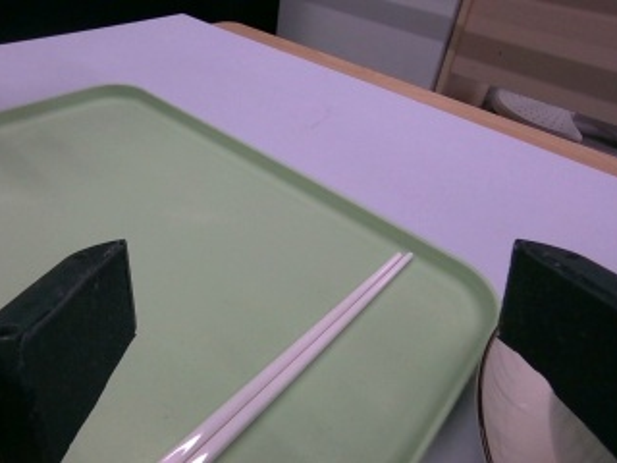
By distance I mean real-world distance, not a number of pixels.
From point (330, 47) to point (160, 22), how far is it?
1.020m

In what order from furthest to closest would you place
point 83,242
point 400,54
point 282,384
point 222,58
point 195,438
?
point 400,54
point 222,58
point 83,242
point 282,384
point 195,438

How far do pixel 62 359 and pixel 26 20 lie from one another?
1.064 meters

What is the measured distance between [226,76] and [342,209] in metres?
0.261

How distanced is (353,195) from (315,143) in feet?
0.257

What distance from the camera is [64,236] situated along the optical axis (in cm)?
23.7

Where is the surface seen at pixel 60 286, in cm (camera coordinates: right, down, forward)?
(-4.1, 0.9, 6.7)

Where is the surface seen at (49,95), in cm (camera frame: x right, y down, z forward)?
(-24.4, -12.8, 37.6)

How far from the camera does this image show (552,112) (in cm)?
169.2

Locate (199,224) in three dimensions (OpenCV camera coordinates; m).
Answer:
(-0.069, -0.004, 0.259)

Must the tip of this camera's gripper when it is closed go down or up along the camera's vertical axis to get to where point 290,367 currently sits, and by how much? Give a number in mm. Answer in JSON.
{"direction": "down", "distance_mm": 55}

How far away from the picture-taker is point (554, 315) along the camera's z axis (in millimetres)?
83

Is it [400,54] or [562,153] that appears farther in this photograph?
[400,54]

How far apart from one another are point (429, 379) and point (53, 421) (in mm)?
167

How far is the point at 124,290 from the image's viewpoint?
8.3 centimetres

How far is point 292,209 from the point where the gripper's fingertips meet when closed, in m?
0.170

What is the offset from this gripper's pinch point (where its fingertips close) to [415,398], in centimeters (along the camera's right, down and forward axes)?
(4.5, 6.6, 7.3)

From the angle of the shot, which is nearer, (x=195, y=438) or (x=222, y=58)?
(x=195, y=438)

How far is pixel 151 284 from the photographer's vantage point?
0.217 metres

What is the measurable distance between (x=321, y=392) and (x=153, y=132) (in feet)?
0.851

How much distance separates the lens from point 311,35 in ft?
4.995

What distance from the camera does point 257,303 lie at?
0.216 m

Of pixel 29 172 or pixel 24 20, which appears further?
pixel 24 20

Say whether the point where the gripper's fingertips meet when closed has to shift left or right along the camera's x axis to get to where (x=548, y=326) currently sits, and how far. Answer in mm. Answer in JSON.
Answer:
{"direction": "right", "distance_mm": 45}

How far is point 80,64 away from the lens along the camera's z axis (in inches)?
17.48

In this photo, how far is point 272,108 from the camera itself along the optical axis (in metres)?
0.404

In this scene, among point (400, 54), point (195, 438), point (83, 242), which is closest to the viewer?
point (195, 438)
